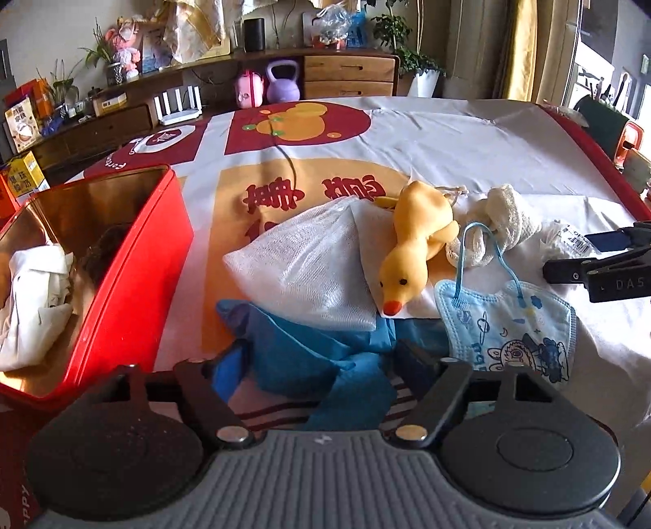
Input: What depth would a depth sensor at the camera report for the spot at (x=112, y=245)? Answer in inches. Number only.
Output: 8
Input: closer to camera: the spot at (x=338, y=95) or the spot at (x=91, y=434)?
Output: spot at (x=91, y=434)
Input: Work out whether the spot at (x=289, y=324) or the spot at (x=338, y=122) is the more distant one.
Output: spot at (x=338, y=122)
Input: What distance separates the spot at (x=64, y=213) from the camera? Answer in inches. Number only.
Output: 8
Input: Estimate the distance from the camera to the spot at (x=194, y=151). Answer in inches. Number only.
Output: 14
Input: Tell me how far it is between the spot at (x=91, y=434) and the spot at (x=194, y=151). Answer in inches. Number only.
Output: 15
